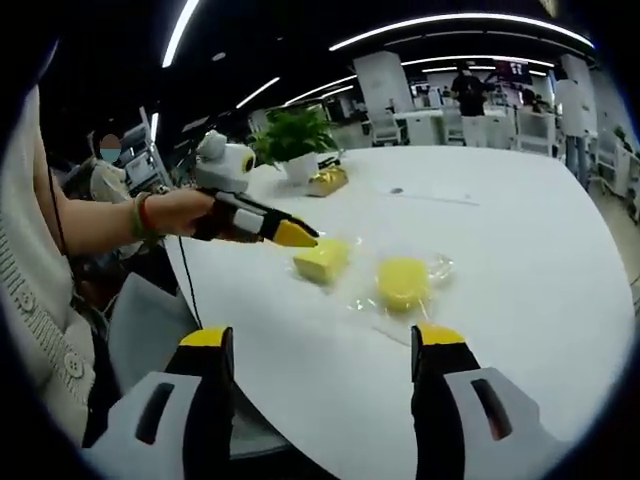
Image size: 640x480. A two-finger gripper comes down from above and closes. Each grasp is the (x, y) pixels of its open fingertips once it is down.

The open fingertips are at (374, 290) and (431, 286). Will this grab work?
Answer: Yes

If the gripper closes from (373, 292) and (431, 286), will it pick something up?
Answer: Yes

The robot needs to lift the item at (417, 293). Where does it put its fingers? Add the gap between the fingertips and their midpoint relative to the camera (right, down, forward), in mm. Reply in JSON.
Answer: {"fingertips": [[373, 292], [432, 286]], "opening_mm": 90, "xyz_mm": [120, 77, 287]}

